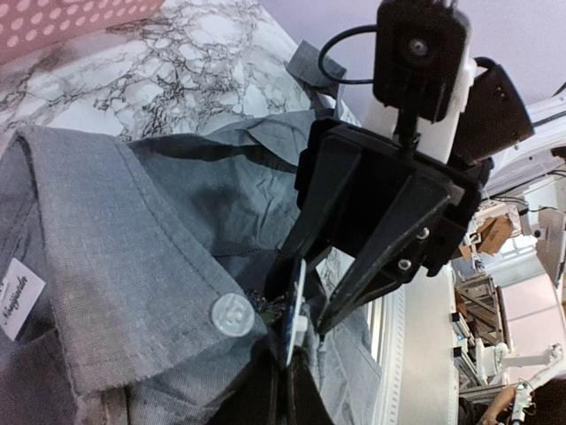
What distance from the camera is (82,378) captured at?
0.277 ft

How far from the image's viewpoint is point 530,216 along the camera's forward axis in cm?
67.8

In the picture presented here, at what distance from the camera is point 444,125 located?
5.25 inches

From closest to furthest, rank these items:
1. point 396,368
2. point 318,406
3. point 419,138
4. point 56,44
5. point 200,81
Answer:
1. point 318,406
2. point 419,138
3. point 56,44
4. point 200,81
5. point 396,368

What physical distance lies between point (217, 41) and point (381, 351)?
1.510 ft

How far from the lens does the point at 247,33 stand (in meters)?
0.384

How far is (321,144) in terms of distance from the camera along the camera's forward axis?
14.0 cm

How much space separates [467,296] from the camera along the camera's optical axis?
3.135 m

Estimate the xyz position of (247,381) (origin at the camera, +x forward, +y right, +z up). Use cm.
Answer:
(7.1, -0.9, -4.6)

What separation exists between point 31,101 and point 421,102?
224 millimetres

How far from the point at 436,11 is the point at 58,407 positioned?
0.713 feet

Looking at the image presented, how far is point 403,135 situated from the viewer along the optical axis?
0.139 m

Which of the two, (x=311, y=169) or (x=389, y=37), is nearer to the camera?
(x=389, y=37)

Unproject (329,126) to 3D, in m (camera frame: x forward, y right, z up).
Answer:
(0.164, 0.027, 0.046)

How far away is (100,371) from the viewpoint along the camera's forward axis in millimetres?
89

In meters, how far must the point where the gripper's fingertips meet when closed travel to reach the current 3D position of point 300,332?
0.014

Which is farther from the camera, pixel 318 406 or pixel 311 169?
pixel 311 169

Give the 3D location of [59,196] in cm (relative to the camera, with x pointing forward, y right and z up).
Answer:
(10.0, -9.0, 0.5)

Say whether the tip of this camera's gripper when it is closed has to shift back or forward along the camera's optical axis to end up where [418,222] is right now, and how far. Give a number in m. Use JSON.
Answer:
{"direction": "forward", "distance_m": 0.019}

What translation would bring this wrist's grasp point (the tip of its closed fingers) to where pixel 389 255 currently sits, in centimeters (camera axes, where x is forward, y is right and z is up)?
(1.6, 4.1, 3.5)

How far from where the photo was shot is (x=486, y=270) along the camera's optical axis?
3741 mm

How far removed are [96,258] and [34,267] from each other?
6.0 cm

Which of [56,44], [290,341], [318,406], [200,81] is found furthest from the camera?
[200,81]

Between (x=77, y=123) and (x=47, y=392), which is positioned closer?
(x=47, y=392)

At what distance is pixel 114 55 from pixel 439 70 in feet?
0.783

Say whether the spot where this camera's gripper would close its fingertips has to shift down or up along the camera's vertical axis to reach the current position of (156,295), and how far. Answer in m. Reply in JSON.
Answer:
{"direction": "up", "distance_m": 0.019}

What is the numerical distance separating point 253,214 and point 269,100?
186mm
